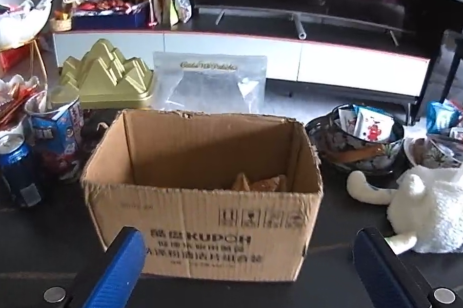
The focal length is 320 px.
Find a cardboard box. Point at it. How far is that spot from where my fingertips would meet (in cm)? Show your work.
Where the fingertips would meet: at (252, 229), depth ≈ 12.9 cm
Cardboard box: at (160, 174), depth ≈ 44.1 cm
Forward = object depth − fingertip depth = 44.1 − 12.9 = 31.2 cm
Right of the fingertips ≈ -12.9 cm
Down from the fingertips ≈ 1.0 cm
Straight-line distance = √(forward² + right² + down²) = √(31.2² + (-12.9)² + 1.0²) = 33.8 cm
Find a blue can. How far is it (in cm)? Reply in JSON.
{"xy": [15, 160], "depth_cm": 36.4}
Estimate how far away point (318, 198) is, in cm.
28.2
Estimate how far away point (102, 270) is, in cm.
8.6
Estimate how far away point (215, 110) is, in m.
0.568
